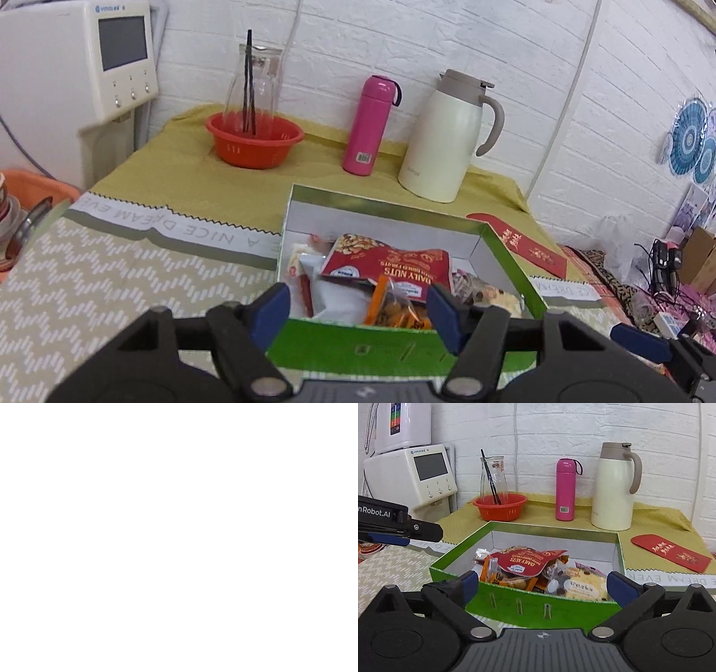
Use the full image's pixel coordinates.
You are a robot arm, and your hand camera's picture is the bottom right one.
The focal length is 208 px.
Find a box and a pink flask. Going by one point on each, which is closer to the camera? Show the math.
Box: pixel (532, 605), depth ≈ 23.4 cm
Pink flask: pixel (565, 489), depth ≈ 64.4 cm
Comparison: 23.4 < 64.4
Answer: box
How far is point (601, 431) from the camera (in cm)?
62.3
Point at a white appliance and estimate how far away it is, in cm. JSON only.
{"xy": [418, 476], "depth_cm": 63.2}
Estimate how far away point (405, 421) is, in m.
0.58
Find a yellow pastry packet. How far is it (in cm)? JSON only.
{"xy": [587, 585], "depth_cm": 25.2}
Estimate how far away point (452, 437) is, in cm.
78.2
